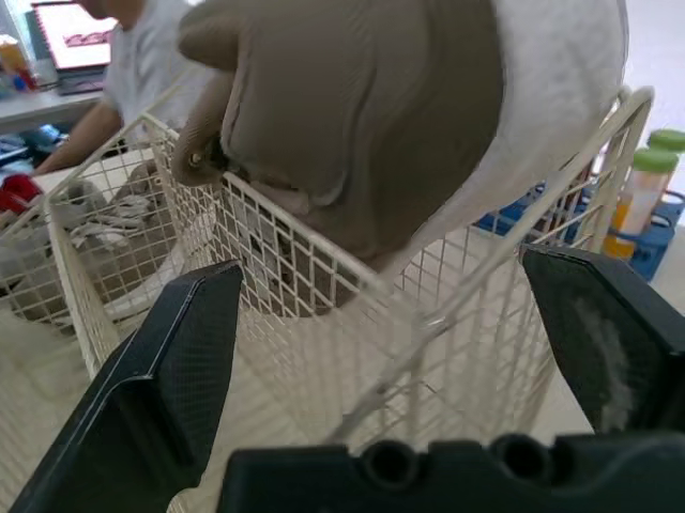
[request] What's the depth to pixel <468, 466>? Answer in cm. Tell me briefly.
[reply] Pixel <468, 466> lies at roughly 5.0cm from the camera.
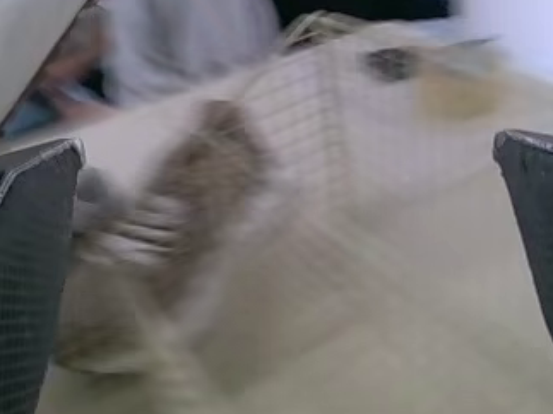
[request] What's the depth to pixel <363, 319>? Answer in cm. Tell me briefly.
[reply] Pixel <363, 319> lies at roughly 45.9cm from the camera.
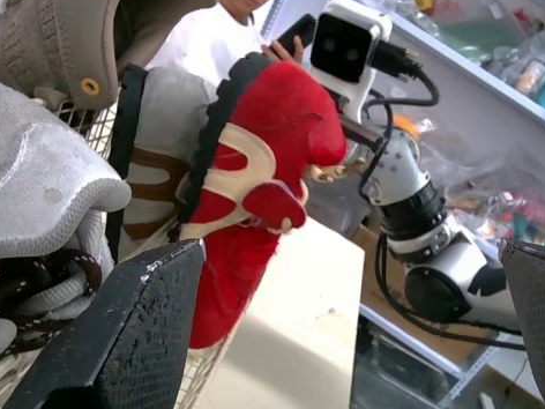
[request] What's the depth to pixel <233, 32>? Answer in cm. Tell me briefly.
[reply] Pixel <233, 32> lies at roughly 119.1cm from the camera.
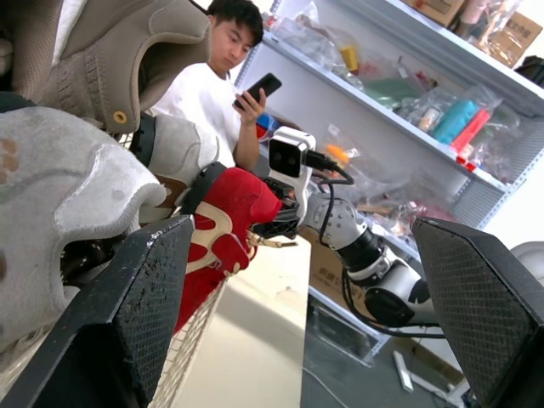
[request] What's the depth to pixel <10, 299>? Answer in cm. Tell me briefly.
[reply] Pixel <10, 299> lies at roughly 9.3cm from the camera.
